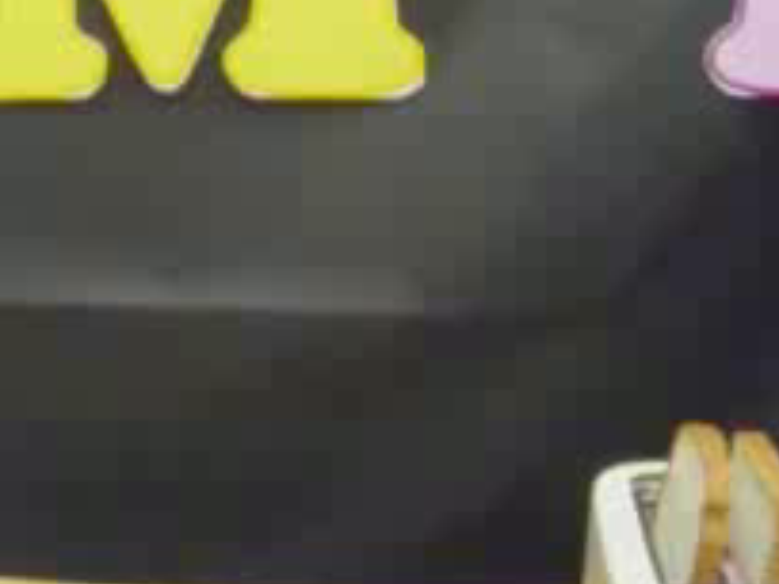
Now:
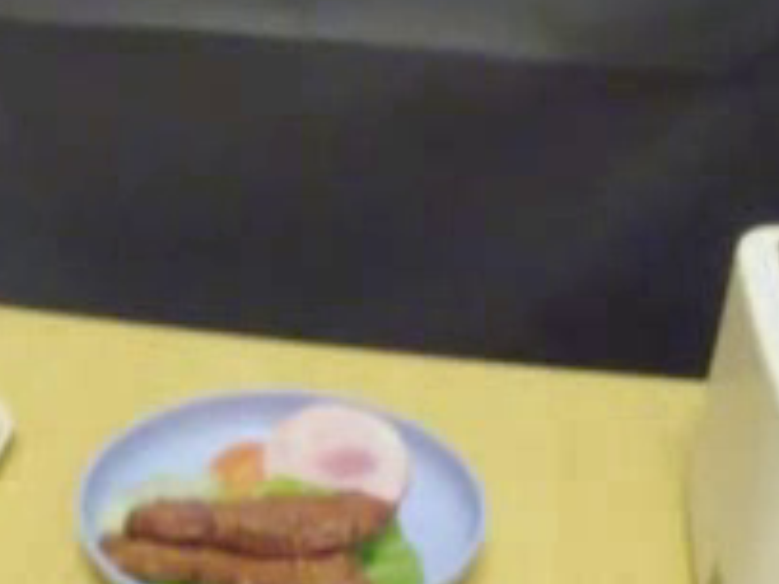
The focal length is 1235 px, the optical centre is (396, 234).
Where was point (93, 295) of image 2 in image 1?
[10, 545]
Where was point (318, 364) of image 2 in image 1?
out of view
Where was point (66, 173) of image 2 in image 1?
out of view
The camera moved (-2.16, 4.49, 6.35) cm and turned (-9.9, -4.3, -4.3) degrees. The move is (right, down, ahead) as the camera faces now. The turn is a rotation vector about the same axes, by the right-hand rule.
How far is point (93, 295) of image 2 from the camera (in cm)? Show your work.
In image 1: (10, 545)
Lens distortion: too large to triangulate
Depth by eye ≈ 88.3 cm
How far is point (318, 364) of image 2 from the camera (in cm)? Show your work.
In image 1: out of view, so can't triangulate
Depth by eye ≈ 76.5 cm
